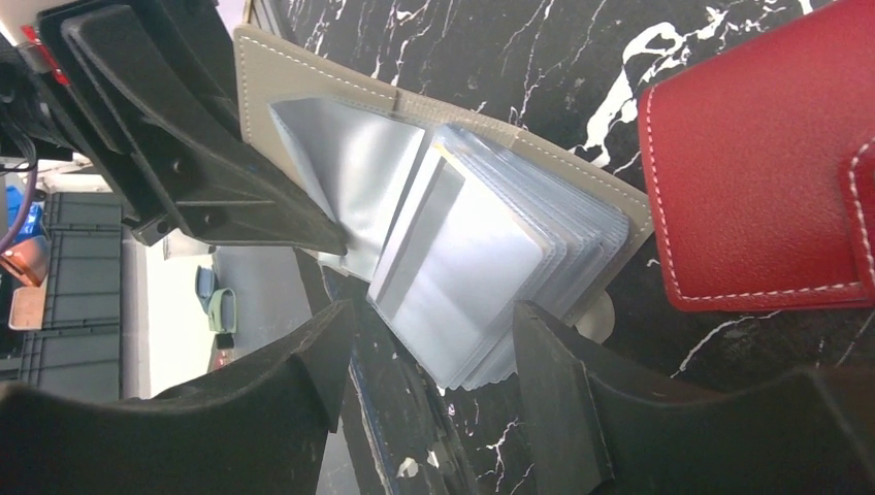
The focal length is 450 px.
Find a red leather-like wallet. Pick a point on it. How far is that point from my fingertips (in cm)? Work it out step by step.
Where the fingertips would meet: pixel (432, 309), depth ≈ 14.9 cm
Red leather-like wallet: pixel (757, 123), depth ≈ 10.5 cm
Forward = object depth − fingertip depth = 10.5 − 14.9 = -4.4 cm
Right of the fingertips ≈ 7.8 cm
Down from the fingertips ≈ -5.0 cm
Straight-line distance = √(forward² + right² + down²) = √((-4.4)² + 7.8² + (-5.0)²) = 10.3 cm
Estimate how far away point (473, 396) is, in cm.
24.6
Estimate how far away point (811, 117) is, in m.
0.097
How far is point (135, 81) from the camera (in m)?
0.161
